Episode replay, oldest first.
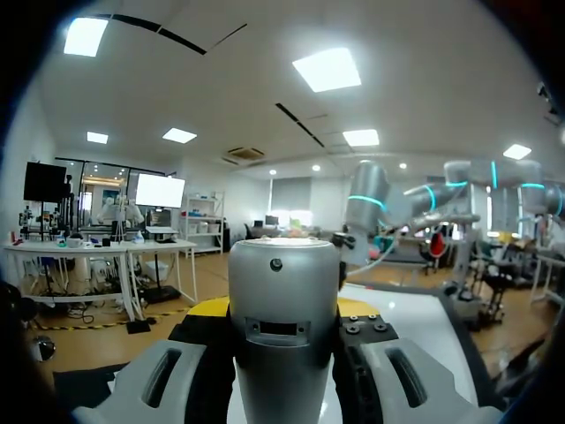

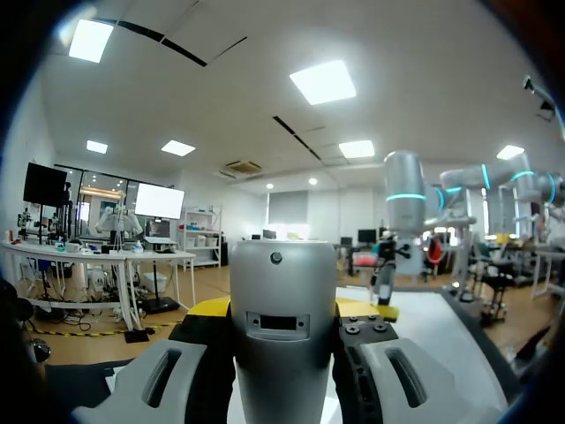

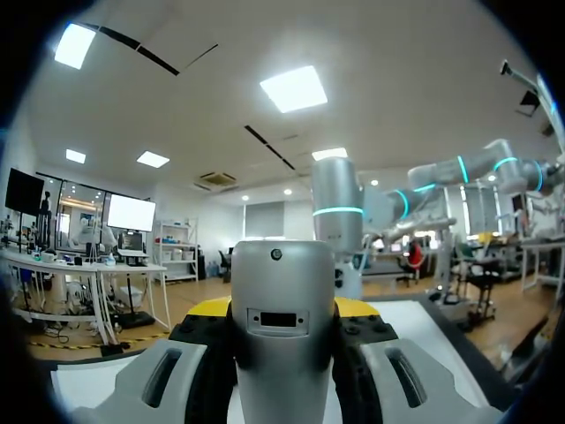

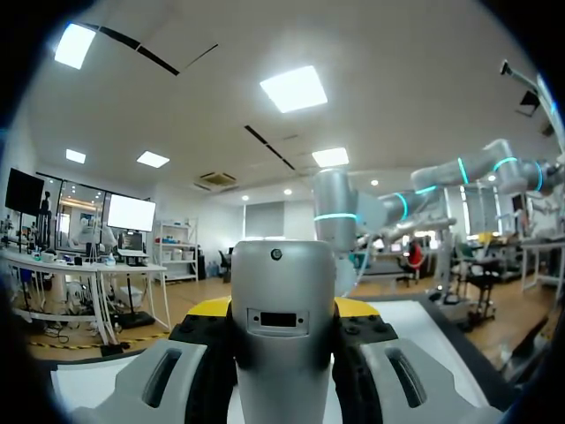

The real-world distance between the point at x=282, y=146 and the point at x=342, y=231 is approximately 2.9 m.
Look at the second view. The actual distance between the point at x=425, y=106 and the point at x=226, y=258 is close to 5.7 m.
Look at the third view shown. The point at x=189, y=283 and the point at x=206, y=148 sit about 3.2 m from each other.
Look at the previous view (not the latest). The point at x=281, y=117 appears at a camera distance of 2.3 m.
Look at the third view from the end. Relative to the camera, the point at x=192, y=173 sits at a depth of 4.7 m.
